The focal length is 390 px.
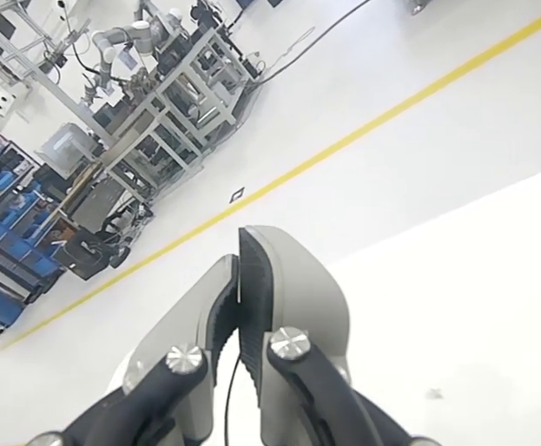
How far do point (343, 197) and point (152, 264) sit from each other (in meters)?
1.668

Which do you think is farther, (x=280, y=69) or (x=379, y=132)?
(x=280, y=69)

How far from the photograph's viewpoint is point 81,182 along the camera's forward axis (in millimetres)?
3864

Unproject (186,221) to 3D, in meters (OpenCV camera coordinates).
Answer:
(-0.681, 0.003, 3.024)

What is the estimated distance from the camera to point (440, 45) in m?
2.212

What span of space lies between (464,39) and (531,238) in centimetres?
212.7

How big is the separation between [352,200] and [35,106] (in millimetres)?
5911

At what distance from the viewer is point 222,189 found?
9.708 feet

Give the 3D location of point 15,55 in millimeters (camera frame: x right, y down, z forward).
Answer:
(-2468, -1592, 3623)

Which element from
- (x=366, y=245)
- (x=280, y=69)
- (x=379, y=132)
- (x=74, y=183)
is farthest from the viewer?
(x=280, y=69)

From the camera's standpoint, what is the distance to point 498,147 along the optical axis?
1.414 meters

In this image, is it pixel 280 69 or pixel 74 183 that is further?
pixel 280 69

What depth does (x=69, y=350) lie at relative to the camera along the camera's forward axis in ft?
9.187

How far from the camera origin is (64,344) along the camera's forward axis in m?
2.947

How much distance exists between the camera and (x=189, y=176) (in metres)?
3.813

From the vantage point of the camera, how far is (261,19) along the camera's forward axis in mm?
7216

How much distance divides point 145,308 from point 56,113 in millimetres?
4778

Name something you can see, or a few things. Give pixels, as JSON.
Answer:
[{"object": "zip tie", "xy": [229, 424]}]
